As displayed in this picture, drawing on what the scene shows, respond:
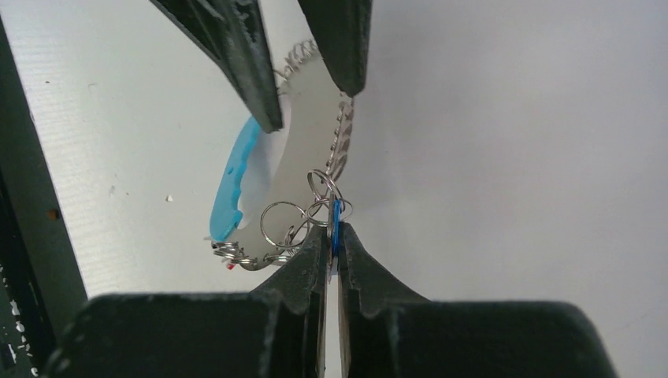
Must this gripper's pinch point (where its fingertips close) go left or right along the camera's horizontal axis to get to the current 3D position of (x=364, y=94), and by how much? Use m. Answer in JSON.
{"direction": "right", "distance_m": 0.027}

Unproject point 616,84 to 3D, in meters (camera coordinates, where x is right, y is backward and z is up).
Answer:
(0.350, -0.420, 0.131)

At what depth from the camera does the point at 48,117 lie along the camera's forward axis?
23.3cm

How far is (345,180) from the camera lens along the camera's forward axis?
1.007 feet

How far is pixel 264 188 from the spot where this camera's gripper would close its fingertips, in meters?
0.15

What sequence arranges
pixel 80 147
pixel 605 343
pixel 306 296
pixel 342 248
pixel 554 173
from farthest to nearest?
pixel 605 343
pixel 554 173
pixel 80 147
pixel 342 248
pixel 306 296

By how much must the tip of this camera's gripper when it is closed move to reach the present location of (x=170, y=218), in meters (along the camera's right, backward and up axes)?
(-0.128, -0.113, -0.006)

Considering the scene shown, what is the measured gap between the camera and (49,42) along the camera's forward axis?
231 millimetres

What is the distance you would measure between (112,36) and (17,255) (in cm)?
17.0

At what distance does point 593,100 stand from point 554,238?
0.18 m

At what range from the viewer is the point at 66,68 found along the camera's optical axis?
0.23m

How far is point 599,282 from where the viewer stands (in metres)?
0.43

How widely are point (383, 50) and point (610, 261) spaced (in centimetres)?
40.5

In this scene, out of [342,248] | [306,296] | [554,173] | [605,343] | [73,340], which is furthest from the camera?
[605,343]

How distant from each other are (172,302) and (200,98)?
26.1 cm

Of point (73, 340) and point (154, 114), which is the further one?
point (154, 114)

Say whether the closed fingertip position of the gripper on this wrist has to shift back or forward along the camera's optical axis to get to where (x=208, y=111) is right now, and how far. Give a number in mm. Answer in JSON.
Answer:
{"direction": "forward", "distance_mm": 117}

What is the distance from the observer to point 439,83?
33.5 cm

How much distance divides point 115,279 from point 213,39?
0.740ft

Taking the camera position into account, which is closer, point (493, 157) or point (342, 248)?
point (342, 248)

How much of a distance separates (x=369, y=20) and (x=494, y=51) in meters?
0.30

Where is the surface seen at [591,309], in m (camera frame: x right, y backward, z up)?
(0.326, -0.430, -0.155)

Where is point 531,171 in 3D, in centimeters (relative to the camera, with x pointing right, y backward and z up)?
(22.0, -38.2, 2.1)

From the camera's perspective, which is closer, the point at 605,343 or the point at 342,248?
the point at 342,248

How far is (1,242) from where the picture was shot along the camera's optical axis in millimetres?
231

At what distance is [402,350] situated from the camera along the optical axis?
0.03 meters

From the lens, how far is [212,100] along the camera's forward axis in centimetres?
26.7
